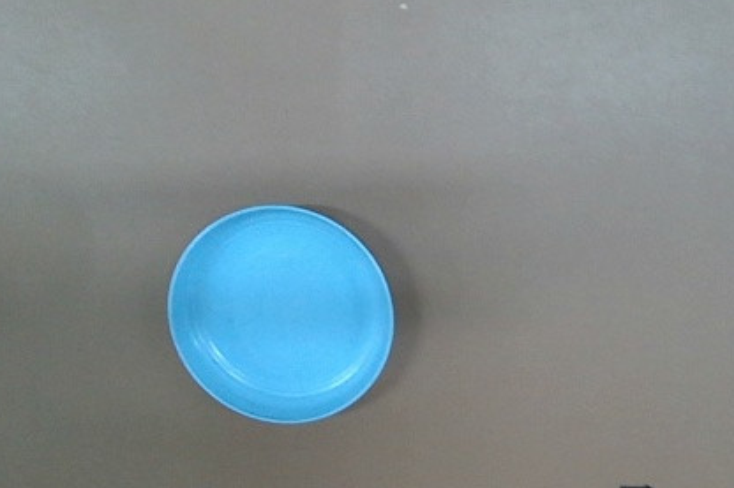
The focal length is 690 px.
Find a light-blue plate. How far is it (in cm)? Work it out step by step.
Location: (279, 300)
Edges: (170, 314), (392, 314)
Apparent size = 392 - 170 = 222 px
Physical size ~ 19.6 cm
Distance from the camera = focal length * physical size / apparent size = 690 * 19.6 / 222 = 60.9 cm
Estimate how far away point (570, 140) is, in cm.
57.4
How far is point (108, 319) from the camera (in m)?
0.624
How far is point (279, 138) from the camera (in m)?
0.583
